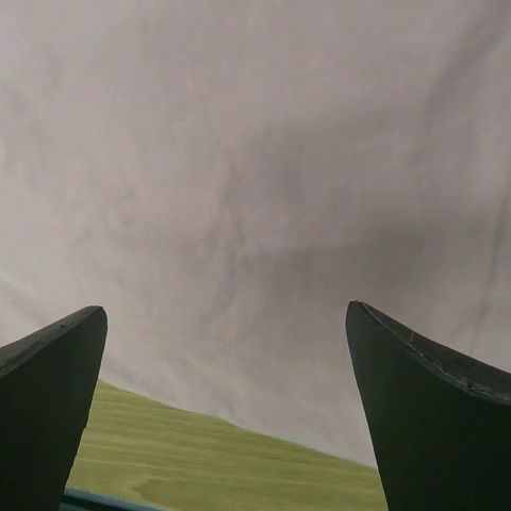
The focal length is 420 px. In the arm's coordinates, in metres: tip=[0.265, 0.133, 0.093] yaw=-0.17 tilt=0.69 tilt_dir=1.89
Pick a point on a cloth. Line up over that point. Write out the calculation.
Cloth: at (219, 170)
Going straight down, the gripper lands at: (279, 261)
Gap right in the picture ≈ -0.030 m
Gap up in the picture ≈ 0.045 m
Picture right, in the arm's axes = (cos(yaw), sin(yaw)) = (cos(-0.17), sin(-0.17)) = (0.986, -0.169)
Picture up, in the arm's axes = (-sin(yaw), cos(yaw)) = (0.169, 0.986)
Move = gap right × picture right + gap up × picture up = -0.030 × (0.986, -0.169) + 0.045 × (0.169, 0.986) = (-0.022, 0.049) m
Goal = tip + move = (0.265, 0.133) + (-0.022, 0.049) = (0.243, 0.182) m
Length of the move = √((-0.022)² + 0.049²) = 0.054 m
Lined up before the move (within 0.02 m)? 0.054 ≥ 0.02, so no
